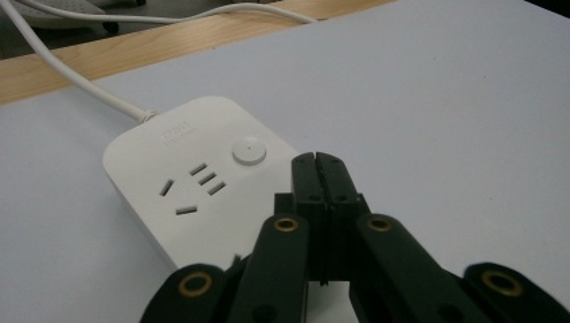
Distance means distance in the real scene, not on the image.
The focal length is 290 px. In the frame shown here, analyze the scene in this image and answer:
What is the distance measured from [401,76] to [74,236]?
23.9 centimetres

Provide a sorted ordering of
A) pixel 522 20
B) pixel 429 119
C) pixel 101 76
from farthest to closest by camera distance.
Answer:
pixel 522 20 > pixel 101 76 > pixel 429 119

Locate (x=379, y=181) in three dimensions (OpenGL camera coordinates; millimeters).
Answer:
(53, -11, -165)

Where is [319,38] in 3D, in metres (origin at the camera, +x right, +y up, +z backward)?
(0.031, 0.111, -0.262)

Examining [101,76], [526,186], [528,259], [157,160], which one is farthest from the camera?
[101,76]

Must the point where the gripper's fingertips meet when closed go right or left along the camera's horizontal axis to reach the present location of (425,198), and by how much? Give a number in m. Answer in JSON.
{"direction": "right", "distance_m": 0.067}

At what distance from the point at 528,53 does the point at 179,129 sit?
331 mm

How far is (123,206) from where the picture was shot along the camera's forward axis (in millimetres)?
141

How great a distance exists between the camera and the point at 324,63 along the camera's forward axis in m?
0.24

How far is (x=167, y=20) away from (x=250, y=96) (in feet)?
0.63

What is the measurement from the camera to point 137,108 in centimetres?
15.4

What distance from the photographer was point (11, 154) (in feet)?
0.51

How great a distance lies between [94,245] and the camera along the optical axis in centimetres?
12.8

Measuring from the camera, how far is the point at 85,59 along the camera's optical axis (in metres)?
0.25

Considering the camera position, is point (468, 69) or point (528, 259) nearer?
point (528, 259)

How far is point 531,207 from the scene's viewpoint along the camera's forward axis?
161 mm

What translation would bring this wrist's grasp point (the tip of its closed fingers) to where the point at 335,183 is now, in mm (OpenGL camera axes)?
(5, 1, 26)

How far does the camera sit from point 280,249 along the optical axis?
0.06 m

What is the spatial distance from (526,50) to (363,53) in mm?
169

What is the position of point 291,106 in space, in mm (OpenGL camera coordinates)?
(4, 37, -199)

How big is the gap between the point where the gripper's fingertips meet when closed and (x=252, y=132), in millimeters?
39

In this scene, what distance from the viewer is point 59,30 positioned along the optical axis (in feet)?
4.45

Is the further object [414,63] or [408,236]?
[414,63]

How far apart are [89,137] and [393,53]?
0.24 metres

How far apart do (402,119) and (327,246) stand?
148 millimetres

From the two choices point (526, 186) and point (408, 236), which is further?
point (526, 186)

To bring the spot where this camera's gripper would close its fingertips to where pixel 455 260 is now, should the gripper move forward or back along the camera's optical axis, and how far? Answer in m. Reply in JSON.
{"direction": "forward", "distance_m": 0.024}
